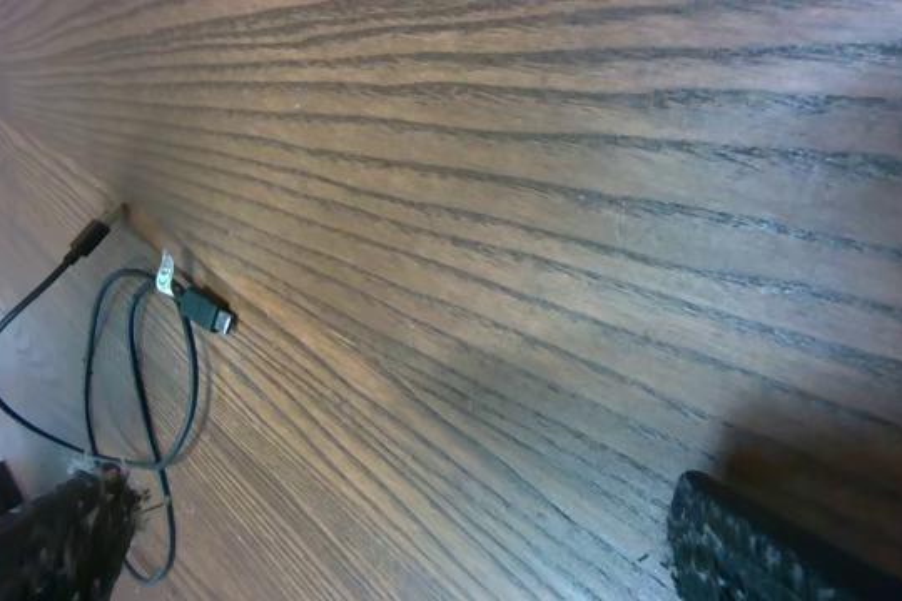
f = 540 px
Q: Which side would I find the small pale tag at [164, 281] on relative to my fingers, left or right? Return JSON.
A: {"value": "left"}
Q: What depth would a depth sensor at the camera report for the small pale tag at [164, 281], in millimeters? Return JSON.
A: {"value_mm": 241}
